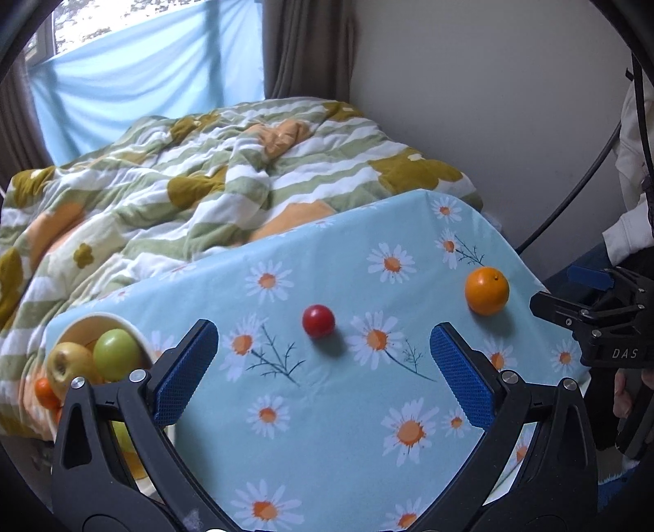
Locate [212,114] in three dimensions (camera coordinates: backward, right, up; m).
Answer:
(-0.888, -0.482, 0.580)

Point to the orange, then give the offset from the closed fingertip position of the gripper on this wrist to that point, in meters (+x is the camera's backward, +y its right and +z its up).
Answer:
(487, 291), offset (-0.105, 0.179, -0.011)

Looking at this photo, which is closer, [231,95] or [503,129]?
[503,129]

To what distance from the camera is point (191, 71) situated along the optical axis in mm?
920

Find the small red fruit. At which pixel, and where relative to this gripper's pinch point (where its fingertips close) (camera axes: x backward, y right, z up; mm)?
(318, 321), offset (-93, -6, -30)

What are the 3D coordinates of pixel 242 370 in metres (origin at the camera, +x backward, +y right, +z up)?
(-0.209, -0.078, -0.113)

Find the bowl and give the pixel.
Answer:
(95, 321)

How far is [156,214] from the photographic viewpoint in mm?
537

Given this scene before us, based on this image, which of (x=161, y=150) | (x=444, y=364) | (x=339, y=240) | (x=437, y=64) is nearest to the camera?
(x=444, y=364)

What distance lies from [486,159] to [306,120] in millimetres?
648

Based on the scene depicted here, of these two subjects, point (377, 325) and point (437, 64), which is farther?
point (437, 64)

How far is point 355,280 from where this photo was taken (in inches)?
11.08

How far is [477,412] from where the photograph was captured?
0.202 ft

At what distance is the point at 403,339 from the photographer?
242 millimetres

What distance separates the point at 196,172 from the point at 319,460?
77.8 cm

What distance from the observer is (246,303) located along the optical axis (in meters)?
0.252

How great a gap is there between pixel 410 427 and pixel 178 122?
3.893 ft

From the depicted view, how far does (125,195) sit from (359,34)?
121.9 centimetres

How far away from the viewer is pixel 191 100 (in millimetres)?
1033

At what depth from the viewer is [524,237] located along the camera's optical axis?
0.639 meters
